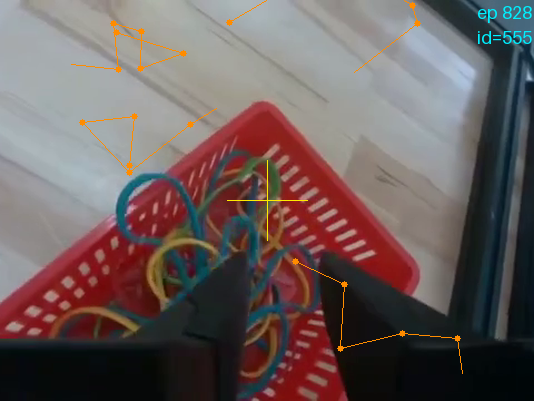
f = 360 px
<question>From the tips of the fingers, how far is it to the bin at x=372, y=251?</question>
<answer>86 mm</answer>
